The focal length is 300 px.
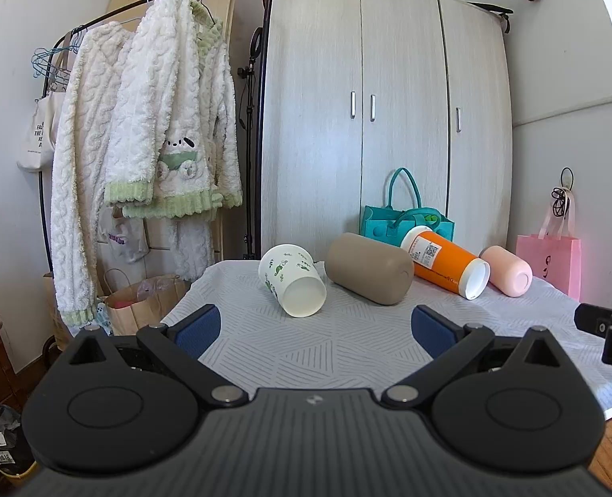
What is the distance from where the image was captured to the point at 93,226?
706 millimetres

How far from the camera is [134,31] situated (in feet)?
2.061

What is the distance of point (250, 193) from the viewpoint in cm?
125.0

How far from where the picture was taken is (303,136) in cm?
96.6

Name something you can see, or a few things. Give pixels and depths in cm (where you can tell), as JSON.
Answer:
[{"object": "taupe cup", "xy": [369, 269], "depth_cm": 35.7}, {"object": "pink cup", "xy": [507, 271], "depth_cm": 37.2}, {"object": "pink bag", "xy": [549, 263], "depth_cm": 75.8}, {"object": "teal bag", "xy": [407, 221]}, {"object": "cloth-covered table", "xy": [309, 350], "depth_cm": 26.4}, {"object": "wardrobe", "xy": [385, 123], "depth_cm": 96.7}]

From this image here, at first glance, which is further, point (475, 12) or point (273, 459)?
point (475, 12)

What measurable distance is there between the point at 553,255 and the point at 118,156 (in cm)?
126.9

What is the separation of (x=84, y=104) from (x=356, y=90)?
35.17 inches

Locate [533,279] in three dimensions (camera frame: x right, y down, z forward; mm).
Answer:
(428, 64, 440)

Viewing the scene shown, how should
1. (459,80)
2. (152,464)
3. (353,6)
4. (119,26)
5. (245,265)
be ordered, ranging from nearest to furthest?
1. (152,464)
2. (245,265)
3. (119,26)
4. (353,6)
5. (459,80)

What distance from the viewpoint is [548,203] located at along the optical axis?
841 mm

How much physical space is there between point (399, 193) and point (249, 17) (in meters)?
1.100

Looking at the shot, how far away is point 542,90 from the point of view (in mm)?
761

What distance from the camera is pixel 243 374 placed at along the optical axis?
0.222m

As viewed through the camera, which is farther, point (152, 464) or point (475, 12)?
point (475, 12)

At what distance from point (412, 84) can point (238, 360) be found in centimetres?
108.8

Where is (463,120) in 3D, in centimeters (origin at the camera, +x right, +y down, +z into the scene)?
(61.8, -49.7, 97.3)

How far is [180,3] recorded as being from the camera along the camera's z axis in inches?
21.12
